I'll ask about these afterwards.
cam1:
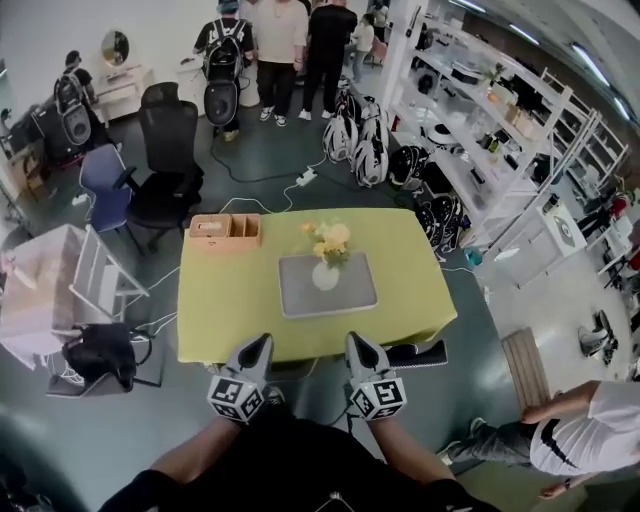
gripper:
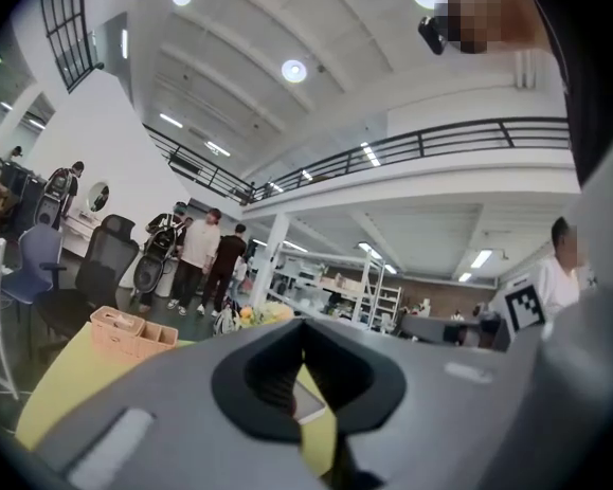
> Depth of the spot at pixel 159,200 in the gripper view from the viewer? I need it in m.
Roughly 2.39 m from the viewpoint.
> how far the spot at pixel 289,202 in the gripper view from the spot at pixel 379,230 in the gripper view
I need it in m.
Approximately 2.46 m.
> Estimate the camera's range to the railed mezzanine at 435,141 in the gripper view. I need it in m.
Estimated at 2.11 m.
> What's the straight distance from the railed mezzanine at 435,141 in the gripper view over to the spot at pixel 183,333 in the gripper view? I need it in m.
Best guess: 5.00 m.
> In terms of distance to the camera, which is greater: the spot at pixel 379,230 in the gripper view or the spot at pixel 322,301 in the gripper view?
The spot at pixel 379,230 in the gripper view is more distant.
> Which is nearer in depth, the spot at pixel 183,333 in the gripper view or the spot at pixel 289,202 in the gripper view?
The spot at pixel 183,333 in the gripper view is nearer.
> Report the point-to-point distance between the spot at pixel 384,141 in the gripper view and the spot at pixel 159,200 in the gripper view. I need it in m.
roughly 4.65 m
